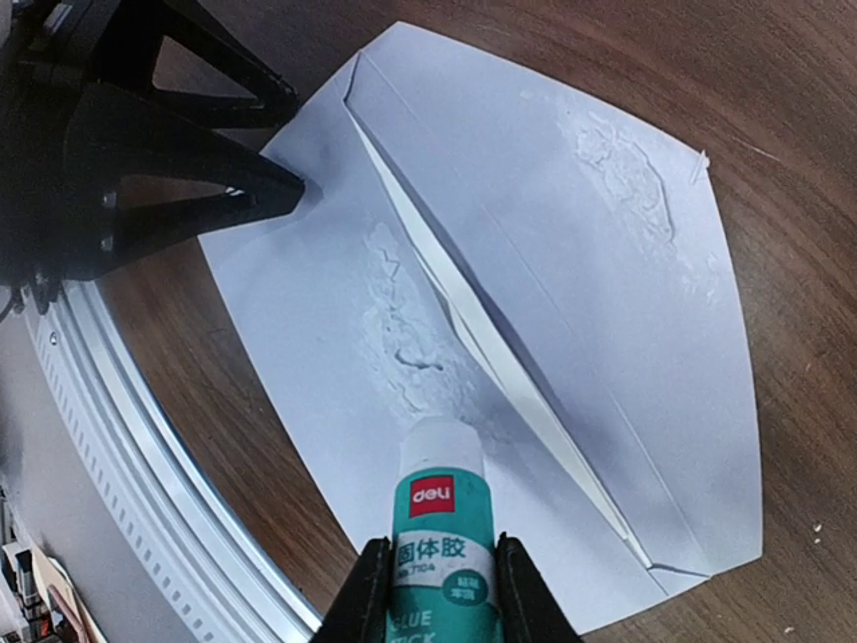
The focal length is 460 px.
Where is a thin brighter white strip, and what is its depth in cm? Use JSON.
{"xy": [472, 322], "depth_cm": 14.0}
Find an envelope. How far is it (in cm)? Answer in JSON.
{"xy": [576, 217], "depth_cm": 12.6}
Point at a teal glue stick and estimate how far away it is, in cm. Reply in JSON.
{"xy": [445, 592], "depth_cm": 7.0}
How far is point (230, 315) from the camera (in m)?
0.181
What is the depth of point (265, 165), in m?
0.124
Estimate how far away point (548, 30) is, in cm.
12.4
